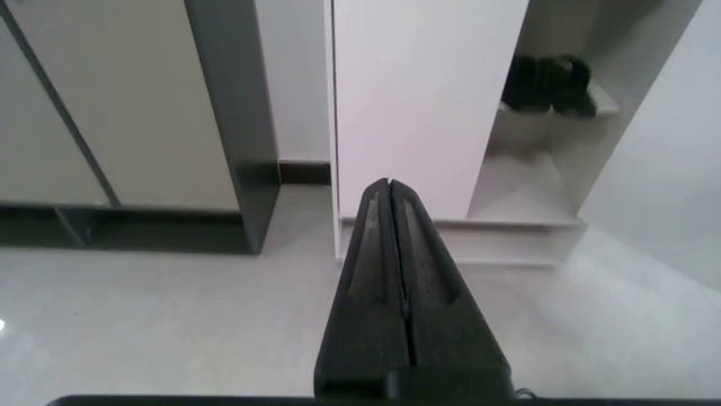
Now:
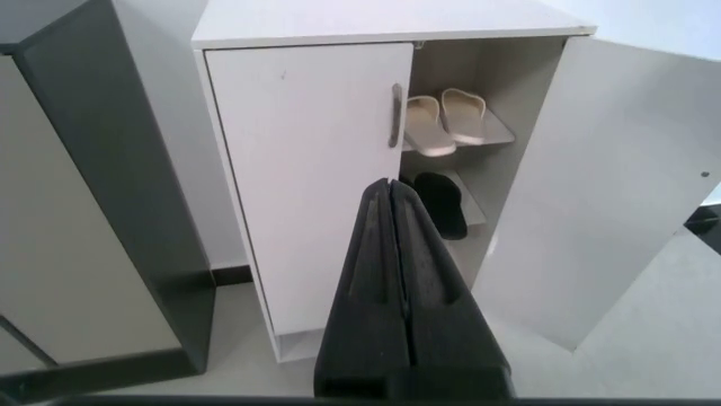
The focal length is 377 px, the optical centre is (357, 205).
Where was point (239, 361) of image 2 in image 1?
[297, 253]
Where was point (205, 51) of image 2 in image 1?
out of view
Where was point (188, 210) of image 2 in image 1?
[267, 78]
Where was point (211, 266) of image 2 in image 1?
[279, 158]
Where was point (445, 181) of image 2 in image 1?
[568, 59]
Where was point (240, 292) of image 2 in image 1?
[306, 192]
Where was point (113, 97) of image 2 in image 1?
out of view
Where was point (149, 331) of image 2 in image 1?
[211, 178]
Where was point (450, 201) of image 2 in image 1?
[573, 78]
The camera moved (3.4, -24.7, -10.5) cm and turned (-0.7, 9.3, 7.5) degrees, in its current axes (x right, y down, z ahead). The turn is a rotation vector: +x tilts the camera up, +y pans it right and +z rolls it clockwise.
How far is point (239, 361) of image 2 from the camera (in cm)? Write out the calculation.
In image 1: (297, 253)
Lens distortion: small
Corrected for the turn = (297, 253) rotated by (0.7, -9.3, -7.5) degrees = (239, 262)
Shift in y = 262 - 361 = -99 px
Pixels from centre = 262 - 205 = 57 px
Depth = (focal length × move down - pixels from centre × move ahead) / shift = (377 × (-24.7) - 57 × (-10.5)) / (-99) = (-9311.9 - (-598.5)) / (-99) = -8713.4 / (-99) = 88.0 cm
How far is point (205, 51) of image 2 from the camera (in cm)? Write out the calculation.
In image 1: out of view, so can't triangulate
Depth ≈ 39.2 cm
